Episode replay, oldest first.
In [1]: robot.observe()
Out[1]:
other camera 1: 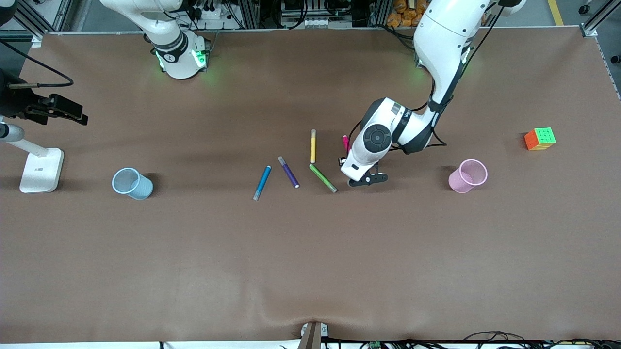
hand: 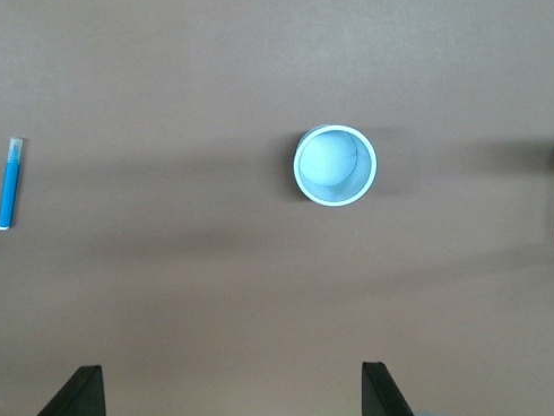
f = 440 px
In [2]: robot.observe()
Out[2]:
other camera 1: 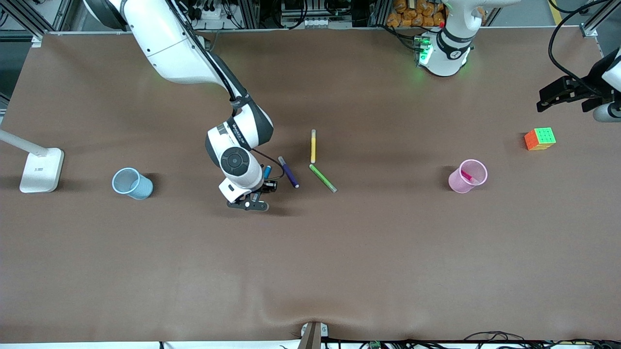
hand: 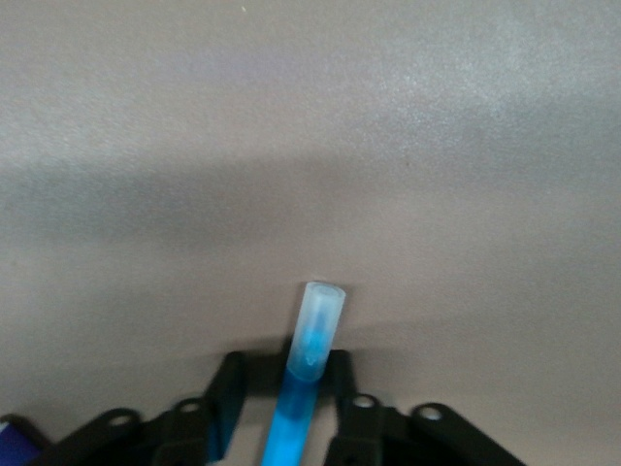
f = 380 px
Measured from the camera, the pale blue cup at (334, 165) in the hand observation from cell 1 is 22.8 inches away.
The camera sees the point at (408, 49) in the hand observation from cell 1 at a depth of 21.5 inches.
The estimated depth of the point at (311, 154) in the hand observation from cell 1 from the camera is 22.6 inches.
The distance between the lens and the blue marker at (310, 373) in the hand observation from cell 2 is 5.8 inches.
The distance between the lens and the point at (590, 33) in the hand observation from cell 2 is 5.1 inches.
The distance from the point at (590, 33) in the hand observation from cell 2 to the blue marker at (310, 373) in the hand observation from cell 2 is 6.3 inches.
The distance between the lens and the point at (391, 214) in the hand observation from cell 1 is 23.6 inches.
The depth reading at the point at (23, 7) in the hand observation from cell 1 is 20.9 inches.
